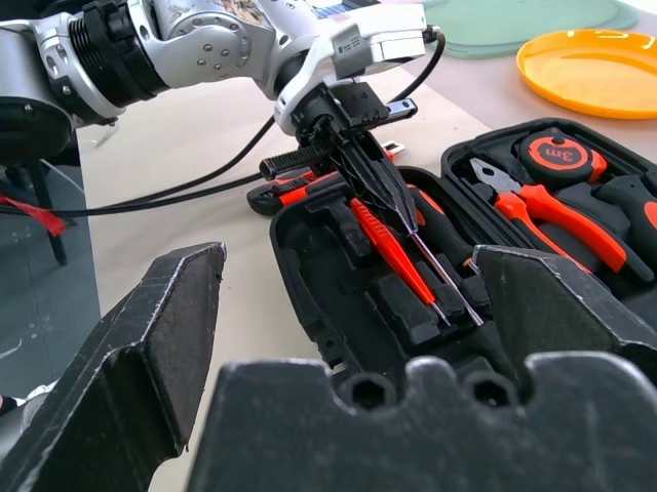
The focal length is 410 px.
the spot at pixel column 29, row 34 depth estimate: 25.0cm
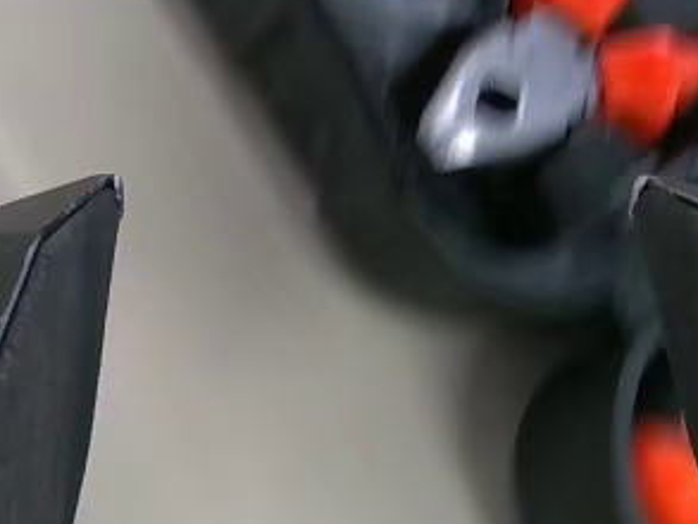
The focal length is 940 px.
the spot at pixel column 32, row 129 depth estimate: 13.7cm
